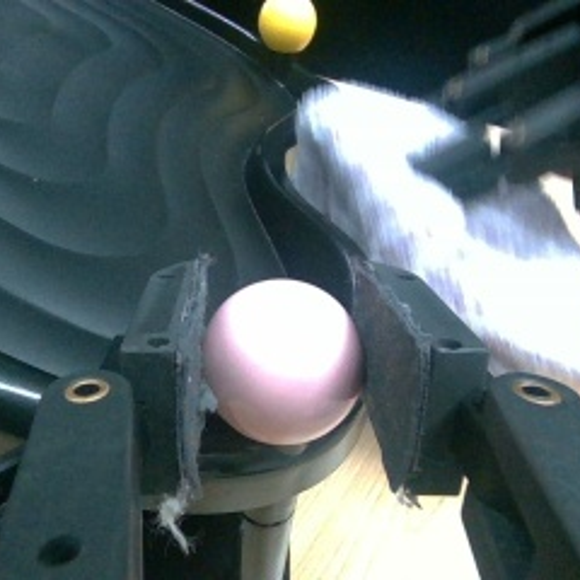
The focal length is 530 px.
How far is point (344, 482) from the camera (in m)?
0.222
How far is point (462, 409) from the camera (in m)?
0.074
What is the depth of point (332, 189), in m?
0.177
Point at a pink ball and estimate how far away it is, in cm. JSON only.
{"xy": [283, 358], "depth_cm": 9.1}
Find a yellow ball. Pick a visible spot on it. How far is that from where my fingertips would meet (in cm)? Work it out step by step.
Where the fingertips would meet: pixel (276, 325), depth ≈ 11.4 cm
Yellow ball: pixel (291, 35), depth ≈ 28.1 cm
Forward = object depth - fingertip depth = 28.1 - 11.4 = 16.7 cm
Right of the fingertips ≈ 2.2 cm
Down from the fingertips ≈ -14.5 cm
Total distance = sqrt(forward^2 + right^2 + down^2) = sqrt(16.7^2 + 2.2^2 + (-14.5)^2) = 22.2 cm
